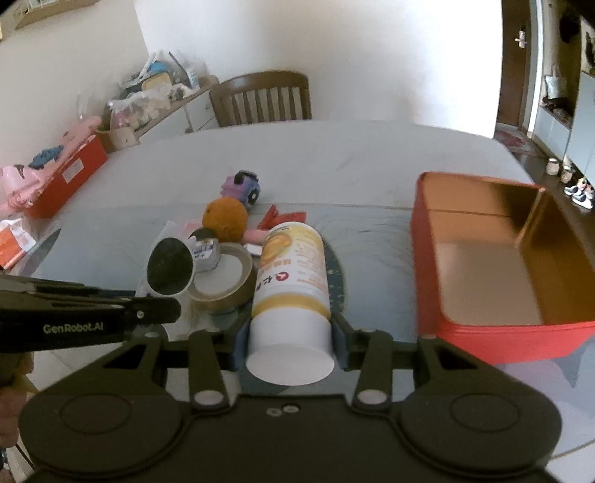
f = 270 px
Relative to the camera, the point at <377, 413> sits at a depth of 5.1 centimetres.
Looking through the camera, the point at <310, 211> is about 33.7 centimetres away.
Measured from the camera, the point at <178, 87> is 91.0 centimetres away.
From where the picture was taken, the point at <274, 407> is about 5.5 centimetres away.
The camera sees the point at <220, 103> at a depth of 106.3 centimetres.
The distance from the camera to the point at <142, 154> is 61.8 centimetres.
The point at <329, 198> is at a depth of 35.0 centimetres.
